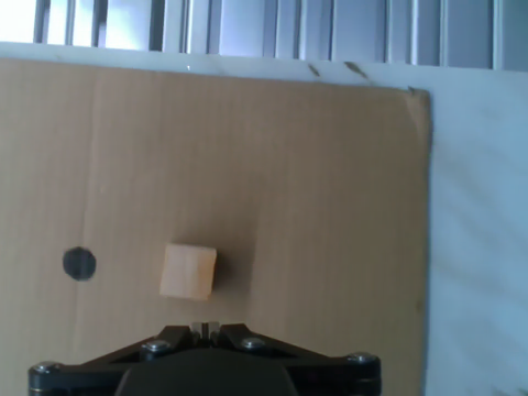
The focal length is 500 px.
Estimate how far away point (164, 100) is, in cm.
32.4
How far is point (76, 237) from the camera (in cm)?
31.3
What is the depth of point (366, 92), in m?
0.331
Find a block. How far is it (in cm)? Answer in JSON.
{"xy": [190, 260], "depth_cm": 29.7}
